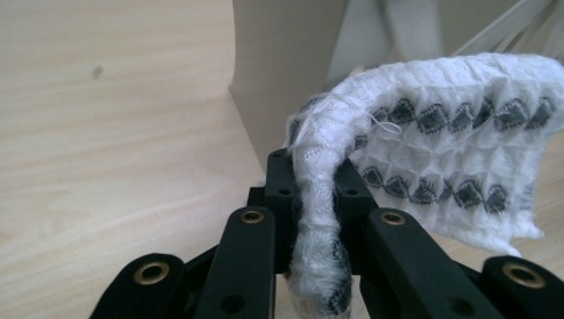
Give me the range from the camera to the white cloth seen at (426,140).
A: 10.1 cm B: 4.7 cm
A
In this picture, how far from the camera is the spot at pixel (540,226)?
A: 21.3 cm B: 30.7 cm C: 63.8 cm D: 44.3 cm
A
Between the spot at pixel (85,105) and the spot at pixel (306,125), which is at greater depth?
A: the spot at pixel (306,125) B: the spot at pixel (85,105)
B
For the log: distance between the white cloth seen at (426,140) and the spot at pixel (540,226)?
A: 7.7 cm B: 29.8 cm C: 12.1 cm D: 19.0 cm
D
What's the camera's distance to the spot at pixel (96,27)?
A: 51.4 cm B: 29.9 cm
B
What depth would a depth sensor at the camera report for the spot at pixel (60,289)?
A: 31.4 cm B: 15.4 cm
B
